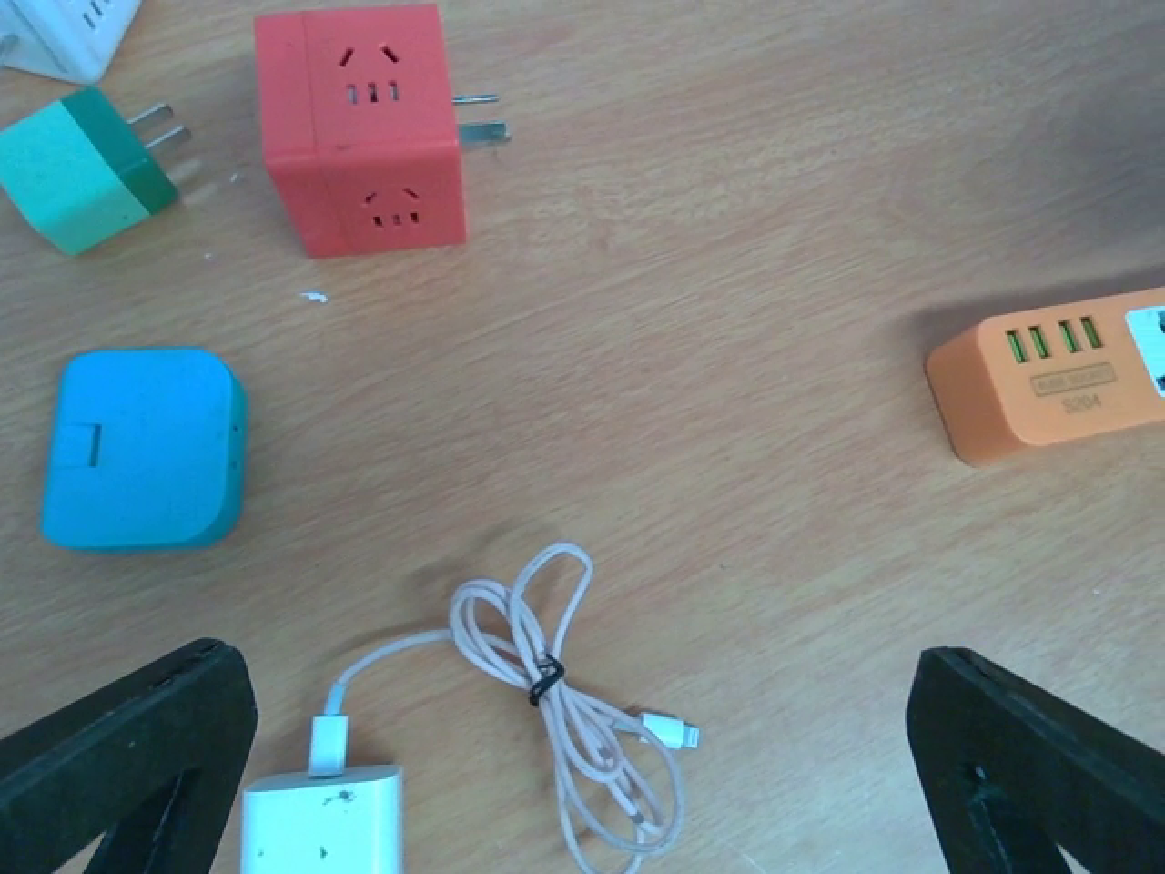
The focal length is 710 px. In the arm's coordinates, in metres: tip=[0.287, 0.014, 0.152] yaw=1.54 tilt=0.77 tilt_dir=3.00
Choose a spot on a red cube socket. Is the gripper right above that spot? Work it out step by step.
Red cube socket: at (361, 135)
Where the gripper would land: (540, 669)
Offset right in the picture ≈ -0.061 m
Offset up in the picture ≈ 0.153 m
Picture right, in the arm's axes = (cos(yaw), sin(yaw)) = (cos(1.54), sin(1.54)) = (0.031, 1.000)
Picture up, in the arm's axes = (-sin(yaw), cos(yaw)) = (-1.000, 0.031)
Move = offset right * picture right + offset up * picture up = -0.061 * (0.031, 1.000) + 0.153 * (-1.000, 0.031) = (-0.155, -0.056) m
Goal = tip + move = (0.287, 0.014) + (-0.155, -0.056) = (0.132, -0.042) m
Length of the move = sqrt((-0.155)^2 + (-0.056)^2) = 0.165 m
Lined up (within 0.02 m)? 0.165 >= 0.02, so no
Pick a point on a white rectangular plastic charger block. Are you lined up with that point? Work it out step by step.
White rectangular plastic charger block: at (66, 40)
Where the gripper would land: (540, 669)
Offset right in the picture ≈ -0.177 m
Offset up in the picture ≈ 0.213 m
Picture right, in the arm's axes = (cos(yaw), sin(yaw)) = (cos(1.54), sin(1.54)) = (0.031, 1.000)
Picture up, in the arm's axes = (-sin(yaw), cos(yaw)) = (-1.000, 0.031)
Move = offset right * picture right + offset up * picture up = -0.177 * (0.031, 1.000) + 0.213 * (-1.000, 0.031) = (-0.218, -0.170) m
Goal = tip + move = (0.287, 0.014) + (-0.218, -0.170) = (0.069, -0.156) m
Length of the move = sqrt((-0.218)^2 + (-0.170)^2) = 0.276 m
Lined up (within 0.02 m)? 0.276 >= 0.02, so no
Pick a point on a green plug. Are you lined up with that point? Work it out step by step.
Green plug: at (79, 173)
Where the gripper would land: (540, 669)
Offset right in the picture ≈ -0.161 m
Offset up in the picture ≈ 0.156 m
Picture right, in the arm's axes = (cos(yaw), sin(yaw)) = (cos(1.54), sin(1.54)) = (0.031, 1.000)
Picture up, in the arm's axes = (-sin(yaw), cos(yaw)) = (-1.000, 0.031)
Move = offset right * picture right + offset up * picture up = -0.161 * (0.031, 1.000) + 0.156 * (-1.000, 0.031) = (-0.161, -0.156) m
Goal = tip + move = (0.287, 0.014) + (-0.161, -0.156) = (0.126, -0.142) m
Length of the move = sqrt((-0.161)^2 + (-0.156)^2) = 0.224 m
Lined up (within 0.02 m)? 0.224 >= 0.02, so no
